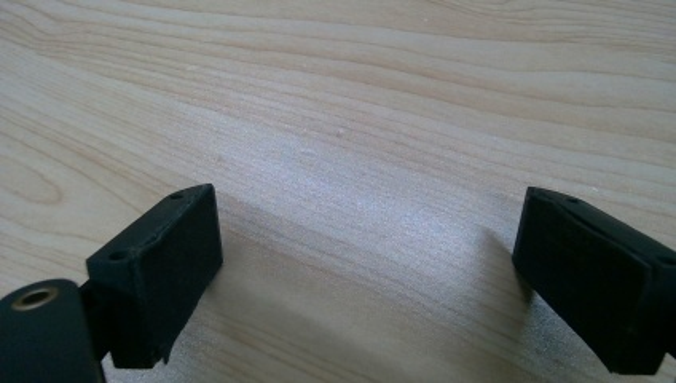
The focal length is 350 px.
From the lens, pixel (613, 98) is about 12.7 cm away.
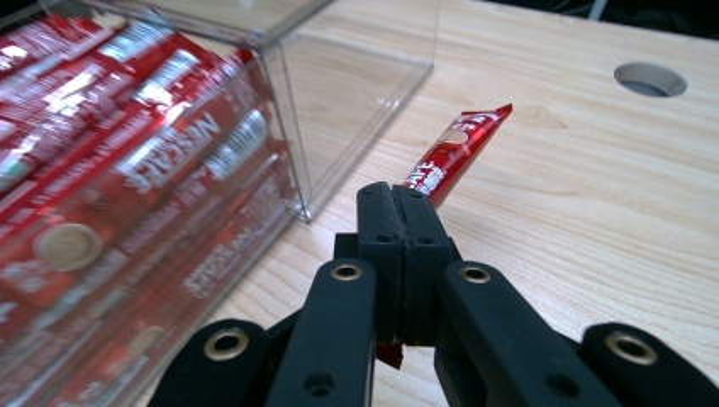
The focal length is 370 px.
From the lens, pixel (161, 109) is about 13.3 cm away.
